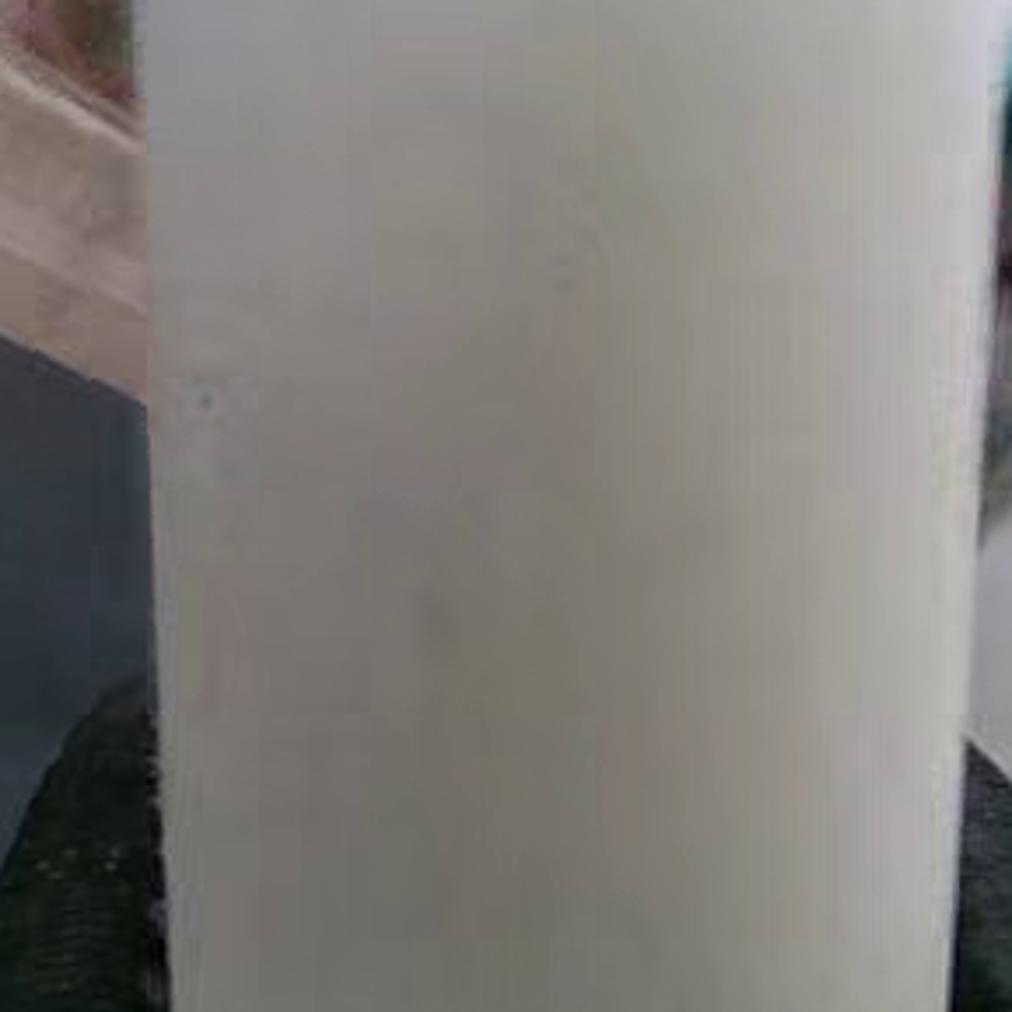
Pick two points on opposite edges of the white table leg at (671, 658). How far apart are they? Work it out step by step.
Actual size ≈ 3.3 cm
Opposite edges: (159, 658), (968, 658)
Apparent size = 968 − 159 = 809 px
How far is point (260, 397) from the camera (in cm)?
5.5
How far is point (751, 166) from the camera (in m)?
0.05
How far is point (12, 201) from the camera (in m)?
0.94
